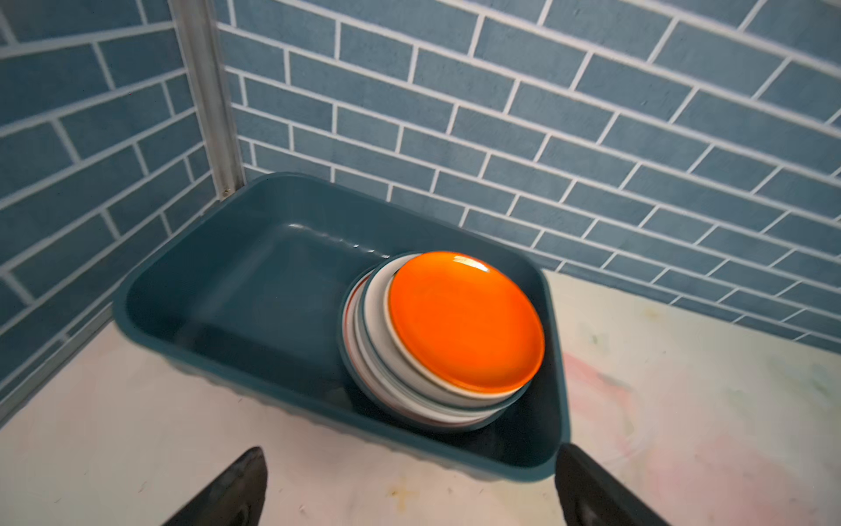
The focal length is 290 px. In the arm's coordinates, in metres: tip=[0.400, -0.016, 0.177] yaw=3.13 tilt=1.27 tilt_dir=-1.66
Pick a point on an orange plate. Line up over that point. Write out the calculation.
Orange plate: at (465, 320)
Going straight down, the gripper lands: below the picture
Offset right in the picture ≈ 0.086 m
Offset up in the picture ≈ 0.155 m
Picture right, in the arm's axes = (cos(yaw), sin(yaw)) = (cos(3.13), sin(3.13)) = (-1.000, 0.012)
Picture up, in the arm's axes = (-sin(yaw), cos(yaw)) = (-0.012, -1.000)
Move = offset right · picture right + offset up · picture up = 0.086 · (-1.000, 0.012) + 0.155 · (-0.012, -1.000) = (-0.088, -0.154) m
Target = tip + move = (0.400, -0.016) + (-0.088, -0.154) = (0.312, -0.170) m
Length of the move = √((-0.088)² + (-0.154)²) = 0.177 m
Lined up already (within 0.02 m)? 0.177 ≥ 0.02, so no
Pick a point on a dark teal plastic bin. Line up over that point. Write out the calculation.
Dark teal plastic bin: at (232, 302)
Going straight down, the gripper lands: below the picture
Offset right in the picture ≈ -0.148 m
Offset up in the picture ≈ 0.181 m
Picture right, in the arm's axes = (cos(yaw), sin(yaw)) = (cos(3.13), sin(3.13)) = (-1.000, 0.012)
Picture up, in the arm's axes = (-sin(yaw), cos(yaw)) = (-0.012, -1.000)
Move = offset right · picture right + offset up · picture up = -0.148 · (-1.000, 0.012) + 0.181 · (-0.012, -1.000) = (0.146, -0.183) m
Target = tip + move = (0.400, -0.016) + (0.146, -0.183) = (0.546, -0.199) m
Length of the move = √(0.146² + (-0.183)²) = 0.234 m
Lined up already (within 0.02 m)? 0.234 ≥ 0.02, so no
